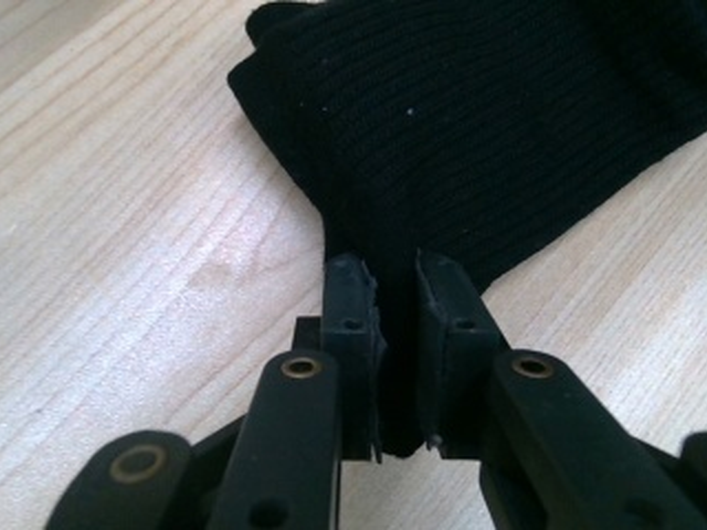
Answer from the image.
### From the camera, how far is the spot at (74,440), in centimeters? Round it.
11 cm.

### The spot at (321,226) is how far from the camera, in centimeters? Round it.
12 cm.

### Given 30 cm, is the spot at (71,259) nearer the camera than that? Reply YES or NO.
YES.

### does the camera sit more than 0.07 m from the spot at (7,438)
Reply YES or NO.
YES.

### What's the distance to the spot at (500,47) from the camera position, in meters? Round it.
0.12 m.

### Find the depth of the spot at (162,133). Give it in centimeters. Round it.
12 cm.

